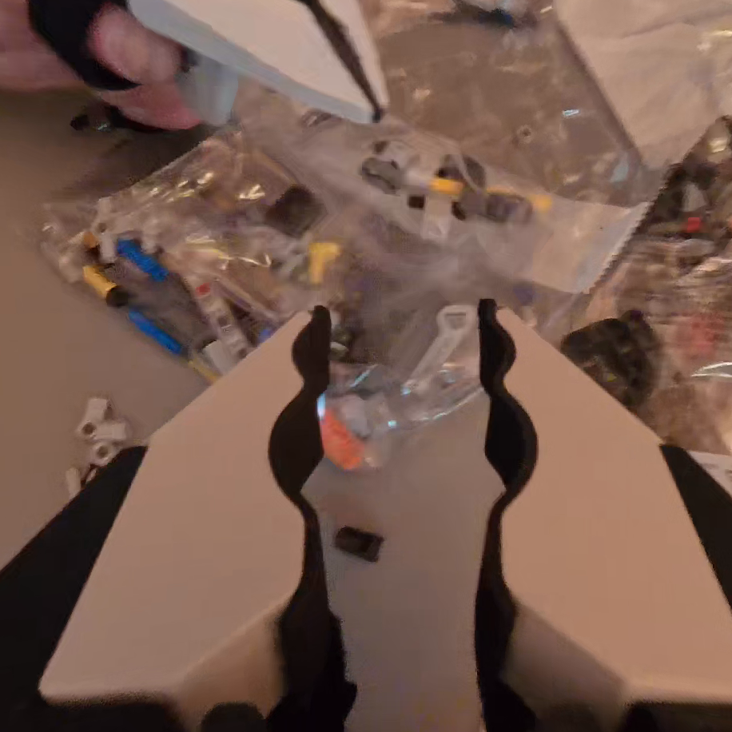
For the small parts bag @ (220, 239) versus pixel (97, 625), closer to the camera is pixel (97, 625).
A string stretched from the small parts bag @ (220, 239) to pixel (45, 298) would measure 7 cm.
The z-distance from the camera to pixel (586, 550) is 7 cm.
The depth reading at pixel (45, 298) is 26 cm.
